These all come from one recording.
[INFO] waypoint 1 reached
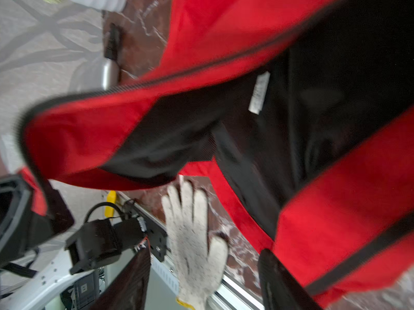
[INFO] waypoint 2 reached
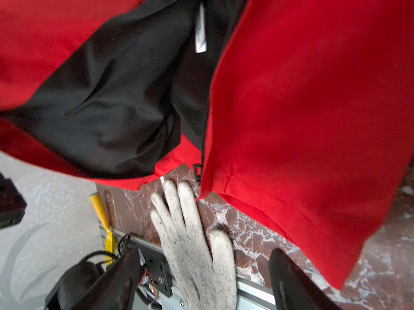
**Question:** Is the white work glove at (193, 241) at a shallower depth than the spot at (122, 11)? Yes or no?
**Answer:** No

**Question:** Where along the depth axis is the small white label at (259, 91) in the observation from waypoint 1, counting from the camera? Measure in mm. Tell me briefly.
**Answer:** Roughly 196 mm.

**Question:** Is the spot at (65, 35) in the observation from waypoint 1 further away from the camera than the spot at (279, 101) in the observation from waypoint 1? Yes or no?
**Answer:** Yes

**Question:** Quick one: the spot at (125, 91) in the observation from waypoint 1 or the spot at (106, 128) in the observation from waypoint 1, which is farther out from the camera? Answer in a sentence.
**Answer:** The farther one is the spot at (106, 128) in the observation from waypoint 1.

